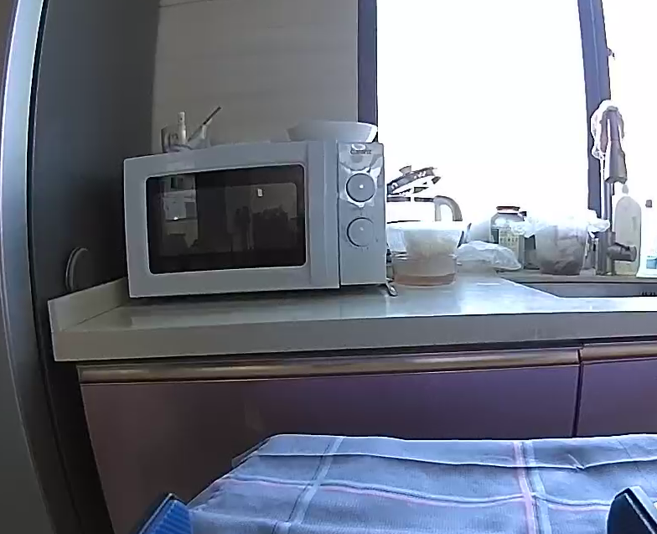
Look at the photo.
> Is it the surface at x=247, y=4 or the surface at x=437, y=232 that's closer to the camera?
surface at x=437, y=232
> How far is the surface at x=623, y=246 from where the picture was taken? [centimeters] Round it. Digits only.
112
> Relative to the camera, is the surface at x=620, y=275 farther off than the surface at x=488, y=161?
No
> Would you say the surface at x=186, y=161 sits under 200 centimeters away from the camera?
Yes
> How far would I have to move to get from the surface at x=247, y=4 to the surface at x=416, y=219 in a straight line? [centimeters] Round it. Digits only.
70
